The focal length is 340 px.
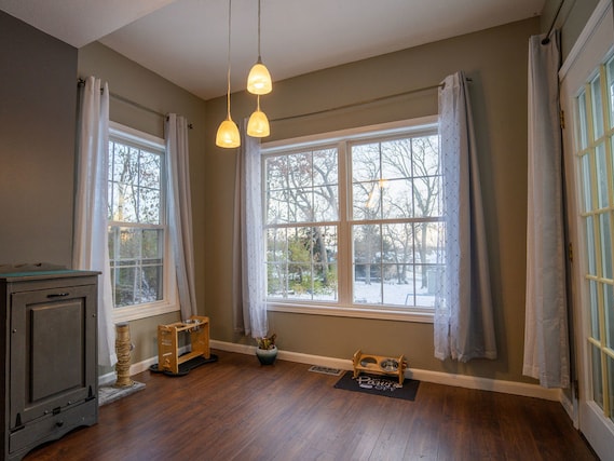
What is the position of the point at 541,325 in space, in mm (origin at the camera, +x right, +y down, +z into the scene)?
(1590, 647, 2422)

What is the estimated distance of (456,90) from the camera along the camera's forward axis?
2938 millimetres

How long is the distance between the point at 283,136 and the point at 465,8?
1.94 meters

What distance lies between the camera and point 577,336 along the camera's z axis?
2.33 metres

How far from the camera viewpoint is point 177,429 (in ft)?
7.36

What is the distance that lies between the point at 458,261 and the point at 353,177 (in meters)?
1.28

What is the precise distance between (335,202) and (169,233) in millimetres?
1782

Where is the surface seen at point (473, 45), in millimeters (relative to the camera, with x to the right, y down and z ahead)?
(1420, -1585, 3026)

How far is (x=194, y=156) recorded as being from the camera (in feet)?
13.3

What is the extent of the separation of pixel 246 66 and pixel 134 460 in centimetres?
341

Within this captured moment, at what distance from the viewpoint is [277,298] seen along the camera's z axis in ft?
12.5

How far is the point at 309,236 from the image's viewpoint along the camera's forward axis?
3678 millimetres

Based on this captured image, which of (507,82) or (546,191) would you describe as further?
(507,82)

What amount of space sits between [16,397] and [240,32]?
3.06 metres

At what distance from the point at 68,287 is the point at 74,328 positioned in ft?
0.89

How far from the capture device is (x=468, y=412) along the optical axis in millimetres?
2508

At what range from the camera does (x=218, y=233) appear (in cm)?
409

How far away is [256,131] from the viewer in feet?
7.59

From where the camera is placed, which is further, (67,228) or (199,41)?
(199,41)

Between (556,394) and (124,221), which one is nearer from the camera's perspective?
(556,394)

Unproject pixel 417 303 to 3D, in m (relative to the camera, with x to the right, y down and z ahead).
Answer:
(1.00, 0.67, 3.21)
